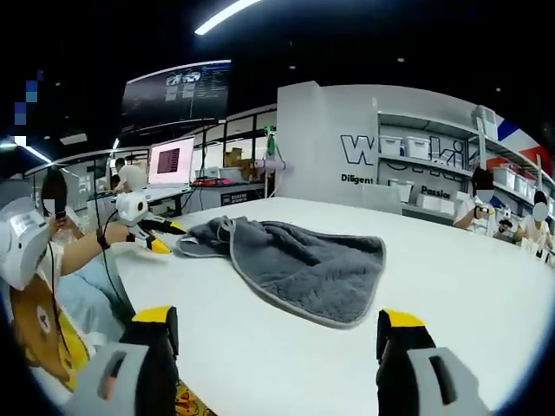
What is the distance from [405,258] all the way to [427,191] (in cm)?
231.4

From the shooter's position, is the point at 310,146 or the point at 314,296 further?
the point at 310,146

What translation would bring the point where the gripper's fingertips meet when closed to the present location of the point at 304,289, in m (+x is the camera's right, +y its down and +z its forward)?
(0.030, 0.053, 0.151)

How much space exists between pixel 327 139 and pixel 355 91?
989 millimetres

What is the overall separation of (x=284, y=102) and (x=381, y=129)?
1.734 metres

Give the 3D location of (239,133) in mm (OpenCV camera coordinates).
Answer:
(-954, -2172, 4026)

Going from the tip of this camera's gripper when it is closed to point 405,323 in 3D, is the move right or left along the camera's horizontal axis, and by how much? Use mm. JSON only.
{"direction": "right", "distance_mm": 57}

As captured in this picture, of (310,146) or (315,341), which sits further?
(310,146)

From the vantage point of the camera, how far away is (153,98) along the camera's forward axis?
557mm

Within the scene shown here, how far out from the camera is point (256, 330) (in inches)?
8.20

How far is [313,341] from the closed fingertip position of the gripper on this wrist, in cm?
11.7

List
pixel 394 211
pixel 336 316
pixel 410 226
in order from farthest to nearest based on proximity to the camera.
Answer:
pixel 394 211 → pixel 410 226 → pixel 336 316

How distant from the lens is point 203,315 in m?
0.225

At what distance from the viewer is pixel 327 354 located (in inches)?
6.59

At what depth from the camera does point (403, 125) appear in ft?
5.747

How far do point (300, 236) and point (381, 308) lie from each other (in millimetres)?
275

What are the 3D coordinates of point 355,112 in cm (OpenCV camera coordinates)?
(116.3, -166.7, 221.2)

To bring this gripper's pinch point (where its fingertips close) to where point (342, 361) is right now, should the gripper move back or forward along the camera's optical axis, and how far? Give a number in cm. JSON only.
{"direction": "forward", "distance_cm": 2.7}

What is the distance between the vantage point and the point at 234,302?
263 mm

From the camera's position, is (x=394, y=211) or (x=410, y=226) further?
(x=394, y=211)

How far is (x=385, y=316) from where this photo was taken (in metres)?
0.085

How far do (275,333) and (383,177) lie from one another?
252.3 cm

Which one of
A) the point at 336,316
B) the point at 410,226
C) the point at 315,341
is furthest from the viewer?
the point at 410,226

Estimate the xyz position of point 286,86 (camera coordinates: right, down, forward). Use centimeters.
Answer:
(14.0, -246.3, 262.3)

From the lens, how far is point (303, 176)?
284.4 cm

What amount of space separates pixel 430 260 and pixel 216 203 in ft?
7.685

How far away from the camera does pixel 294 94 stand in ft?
8.530
